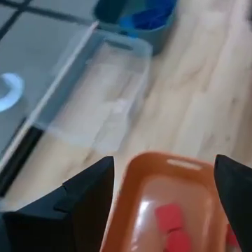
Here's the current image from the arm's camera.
<question>Give me the depth of the orange bin at (155, 176).</question>
<answer>Its depth is about 35.8 centimetres.</answer>
<question>Tell me the up/down offset of the orange bin at (155, 176) relative to the end effector's line of sight in the wrist image.</question>
<answer>Nudge it 13.8 centimetres down.</answer>
